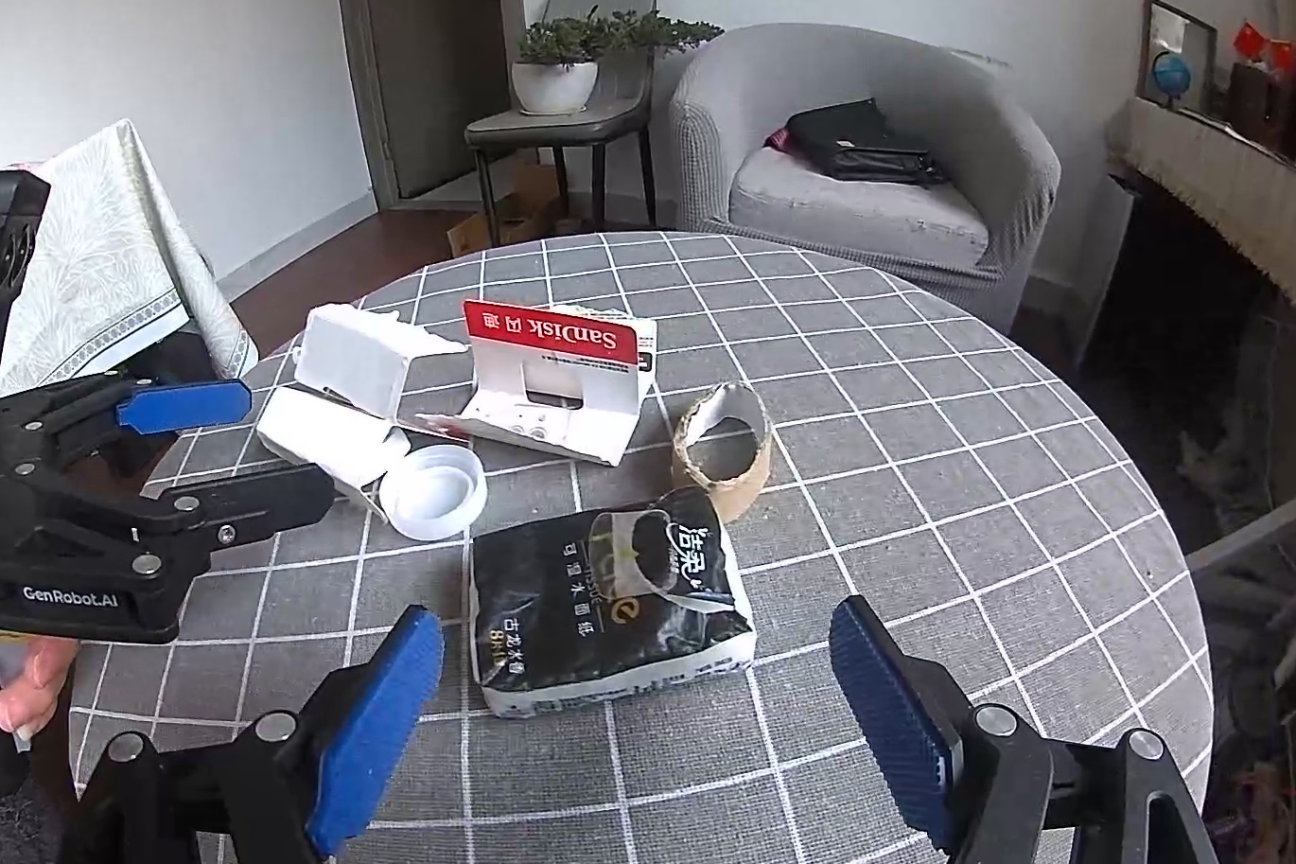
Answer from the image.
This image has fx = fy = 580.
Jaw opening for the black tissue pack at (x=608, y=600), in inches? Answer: ~3in
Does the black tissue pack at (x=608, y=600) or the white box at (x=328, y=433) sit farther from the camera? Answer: the white box
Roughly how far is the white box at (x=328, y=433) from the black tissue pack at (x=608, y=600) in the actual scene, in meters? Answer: ~0.12m
